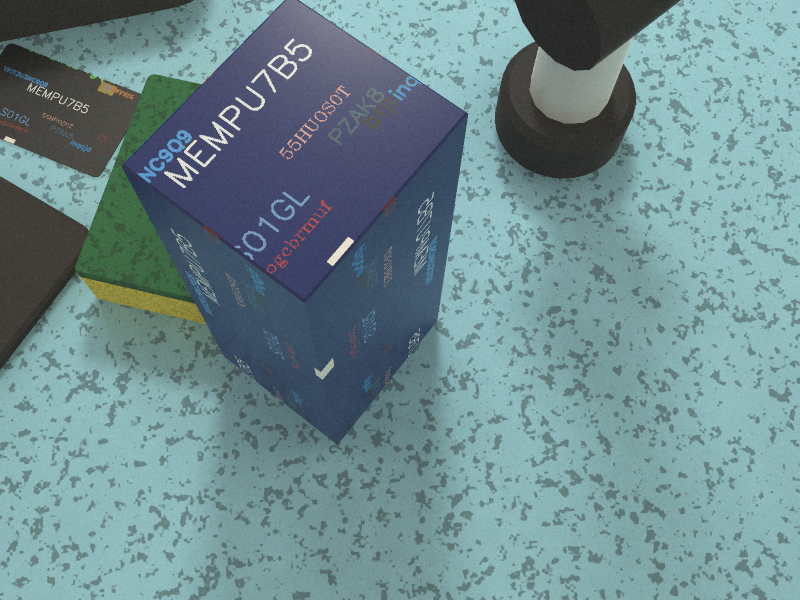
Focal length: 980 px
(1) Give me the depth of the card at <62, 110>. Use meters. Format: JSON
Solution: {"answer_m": 0.524}
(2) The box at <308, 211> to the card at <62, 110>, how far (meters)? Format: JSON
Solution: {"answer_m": 0.292}
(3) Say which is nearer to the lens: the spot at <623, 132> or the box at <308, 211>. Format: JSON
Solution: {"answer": "box at <308, 211>"}
